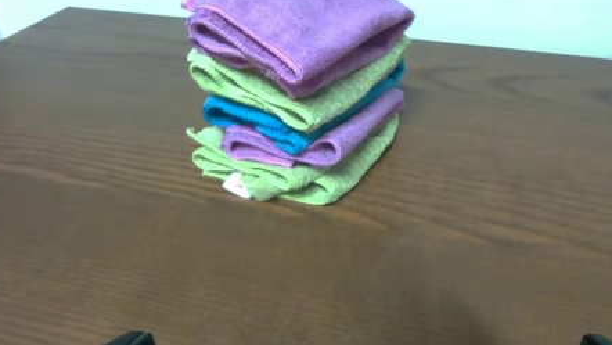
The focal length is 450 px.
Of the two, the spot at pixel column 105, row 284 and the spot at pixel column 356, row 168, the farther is the spot at pixel column 356, row 168.
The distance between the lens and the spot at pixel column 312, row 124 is 12 in.
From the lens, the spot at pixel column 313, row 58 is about 11 in away.
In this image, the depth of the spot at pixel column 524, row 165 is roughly 15 in.
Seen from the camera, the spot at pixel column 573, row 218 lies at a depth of 12 in.
